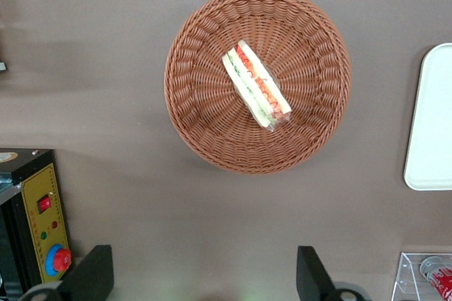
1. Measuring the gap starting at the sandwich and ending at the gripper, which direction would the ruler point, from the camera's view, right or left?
Left.
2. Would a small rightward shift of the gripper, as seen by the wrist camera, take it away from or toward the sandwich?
Toward.
